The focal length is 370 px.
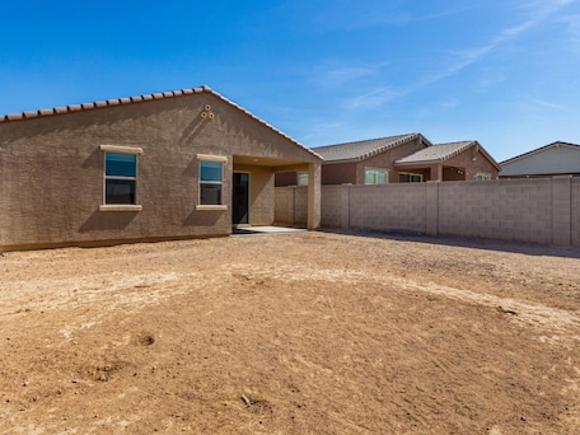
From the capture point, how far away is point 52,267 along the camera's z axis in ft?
26.3

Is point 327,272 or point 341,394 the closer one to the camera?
point 341,394

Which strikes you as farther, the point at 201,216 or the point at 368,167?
the point at 368,167

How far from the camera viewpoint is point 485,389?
3.24m

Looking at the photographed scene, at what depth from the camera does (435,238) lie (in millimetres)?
13954

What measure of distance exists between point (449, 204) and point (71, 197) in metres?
12.7

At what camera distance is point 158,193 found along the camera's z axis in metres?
11.6

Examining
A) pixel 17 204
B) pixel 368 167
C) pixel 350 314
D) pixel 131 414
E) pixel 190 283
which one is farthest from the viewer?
pixel 368 167

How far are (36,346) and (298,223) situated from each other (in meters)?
16.2

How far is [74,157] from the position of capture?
10017 millimetres

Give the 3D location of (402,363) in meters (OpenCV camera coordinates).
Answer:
(1.09, 1.40, 3.70)

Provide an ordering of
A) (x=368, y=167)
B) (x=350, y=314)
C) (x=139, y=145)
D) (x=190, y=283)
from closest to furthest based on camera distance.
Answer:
1. (x=350, y=314)
2. (x=190, y=283)
3. (x=139, y=145)
4. (x=368, y=167)

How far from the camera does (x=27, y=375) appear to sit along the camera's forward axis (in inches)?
131

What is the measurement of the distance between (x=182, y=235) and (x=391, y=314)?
343 inches

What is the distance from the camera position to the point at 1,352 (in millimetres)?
3736

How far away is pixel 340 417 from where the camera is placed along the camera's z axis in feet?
9.31

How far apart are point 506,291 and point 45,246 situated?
10.6 metres

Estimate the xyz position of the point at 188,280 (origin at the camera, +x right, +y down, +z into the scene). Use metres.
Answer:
(-1.85, 1.14, 6.88)

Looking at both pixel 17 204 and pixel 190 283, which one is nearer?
pixel 190 283

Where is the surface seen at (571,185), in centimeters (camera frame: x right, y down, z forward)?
(845, -99, 1134)

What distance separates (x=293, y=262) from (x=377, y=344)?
15.7 ft

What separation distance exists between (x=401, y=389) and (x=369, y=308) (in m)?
2.05

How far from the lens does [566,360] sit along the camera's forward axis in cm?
377
